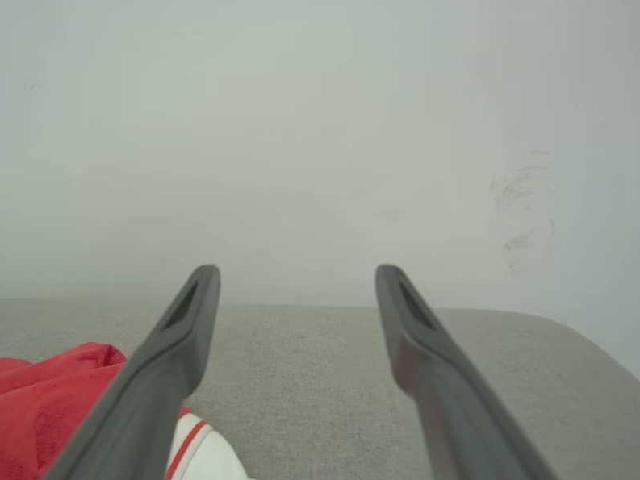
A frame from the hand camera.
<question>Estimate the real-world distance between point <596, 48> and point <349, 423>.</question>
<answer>about 60cm</answer>
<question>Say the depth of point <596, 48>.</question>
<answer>about 56cm</answer>
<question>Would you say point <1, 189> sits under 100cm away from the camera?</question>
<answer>yes</answer>
